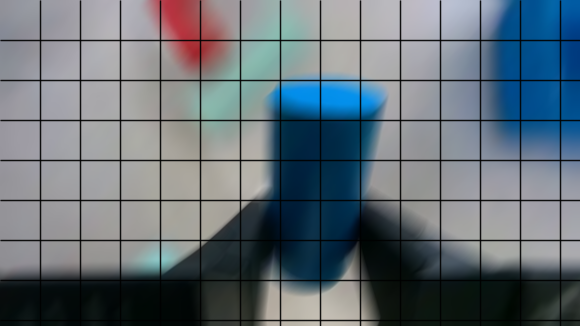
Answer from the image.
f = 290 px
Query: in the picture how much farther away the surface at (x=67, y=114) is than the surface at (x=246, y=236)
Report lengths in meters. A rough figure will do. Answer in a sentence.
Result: Measured from the camera, the surface at (x=67, y=114) sits behind the surface at (x=246, y=236) by 0.14 m.
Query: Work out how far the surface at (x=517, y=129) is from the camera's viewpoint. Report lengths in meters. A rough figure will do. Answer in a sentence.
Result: As far as I can tell, the surface at (x=517, y=129) is 0.16 m from the camera.
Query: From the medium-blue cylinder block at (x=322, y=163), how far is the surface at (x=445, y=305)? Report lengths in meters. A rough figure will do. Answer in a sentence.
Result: Measured point to point, the medium-blue cylinder block at (x=322, y=163) and the surface at (x=445, y=305) are 0.04 m apart.
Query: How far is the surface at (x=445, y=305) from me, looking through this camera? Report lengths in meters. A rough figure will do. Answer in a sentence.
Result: In camera coordinates, the surface at (x=445, y=305) has a depth of 0.05 m.
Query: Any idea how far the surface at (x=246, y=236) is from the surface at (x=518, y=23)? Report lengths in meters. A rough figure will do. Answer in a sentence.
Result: Measured point to point, the surface at (x=246, y=236) and the surface at (x=518, y=23) are 0.19 m apart.
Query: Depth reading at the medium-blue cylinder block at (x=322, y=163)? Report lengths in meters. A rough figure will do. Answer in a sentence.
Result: Looking through the camera, the medium-blue cylinder block at (x=322, y=163) is about 0.07 m away.
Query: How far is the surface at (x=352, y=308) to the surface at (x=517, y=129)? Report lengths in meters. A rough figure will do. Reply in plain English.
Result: Straight-line distance, the surface at (x=352, y=308) to the surface at (x=517, y=129): 0.14 m.
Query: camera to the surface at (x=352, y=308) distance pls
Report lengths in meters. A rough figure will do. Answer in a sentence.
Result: Seen from the camera, the surface at (x=352, y=308) lies at a depth of 0.18 m.
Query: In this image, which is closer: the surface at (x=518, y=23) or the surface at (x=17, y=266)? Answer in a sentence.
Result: In the comparison between the surface at (x=518, y=23) and the surface at (x=17, y=266), the closer to the camera is the surface at (x=518, y=23).
